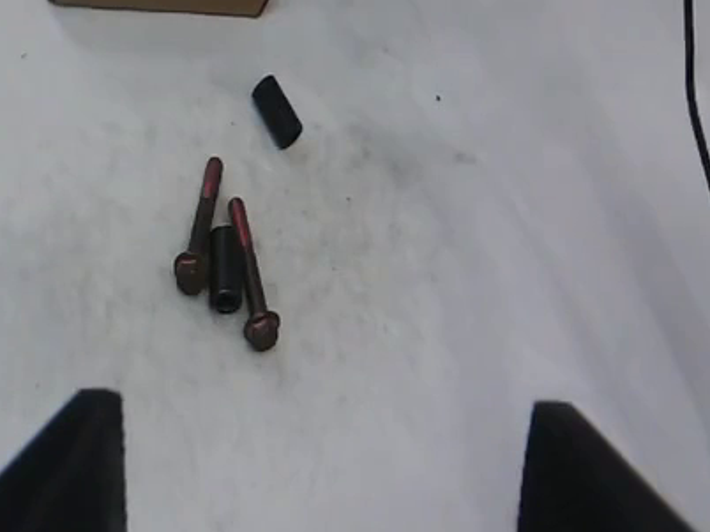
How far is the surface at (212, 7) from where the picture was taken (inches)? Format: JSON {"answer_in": 18.9}
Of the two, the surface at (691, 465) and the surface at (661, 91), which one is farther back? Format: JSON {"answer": "surface at (661, 91)"}
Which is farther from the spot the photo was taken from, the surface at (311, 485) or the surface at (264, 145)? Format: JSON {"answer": "surface at (264, 145)"}
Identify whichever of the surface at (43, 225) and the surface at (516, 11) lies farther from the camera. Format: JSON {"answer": "surface at (516, 11)"}
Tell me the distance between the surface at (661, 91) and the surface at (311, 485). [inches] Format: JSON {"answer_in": 16.9}
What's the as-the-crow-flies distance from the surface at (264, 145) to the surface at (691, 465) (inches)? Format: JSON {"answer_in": 11.4}
